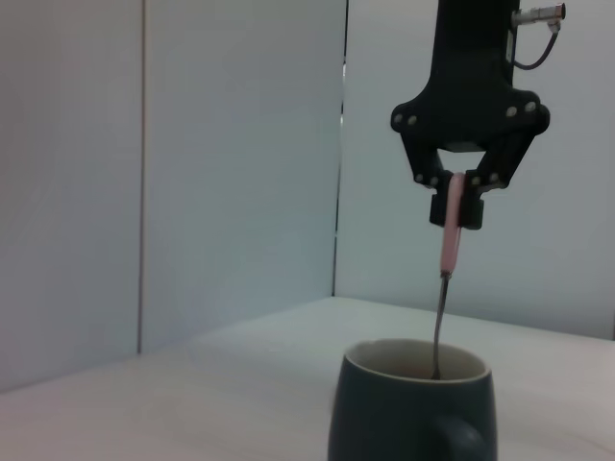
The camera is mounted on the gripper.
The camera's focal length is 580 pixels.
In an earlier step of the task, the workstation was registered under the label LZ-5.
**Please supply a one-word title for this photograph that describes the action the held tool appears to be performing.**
Stirring

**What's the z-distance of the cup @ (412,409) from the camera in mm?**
284 millimetres.

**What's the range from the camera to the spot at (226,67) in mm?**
692 millimetres.

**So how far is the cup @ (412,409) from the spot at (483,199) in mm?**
612 millimetres.

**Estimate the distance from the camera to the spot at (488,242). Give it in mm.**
845 millimetres.

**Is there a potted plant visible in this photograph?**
No, there is no potted plant visible in the photograph.

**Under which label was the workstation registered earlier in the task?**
LZ-5

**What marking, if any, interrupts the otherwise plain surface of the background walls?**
Thin vertical seams

